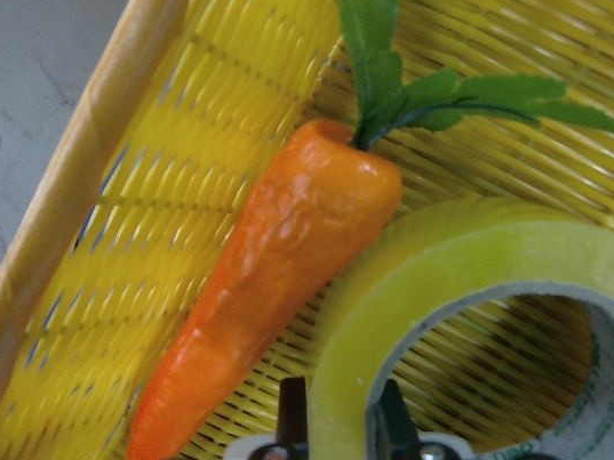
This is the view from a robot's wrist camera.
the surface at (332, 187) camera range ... 14 centimeters
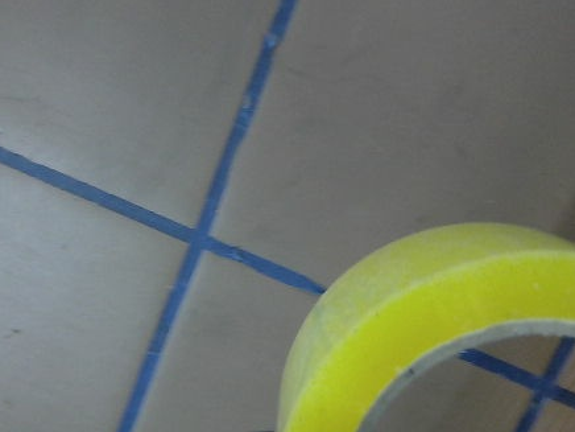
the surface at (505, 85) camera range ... 37 centimeters
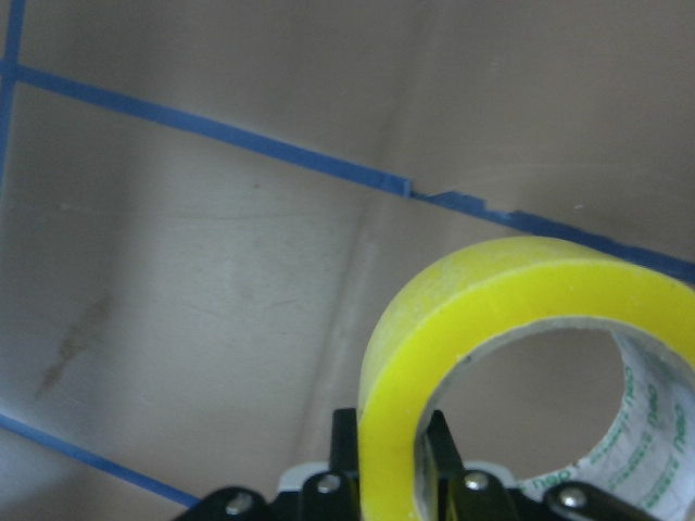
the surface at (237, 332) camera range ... 30 centimeters
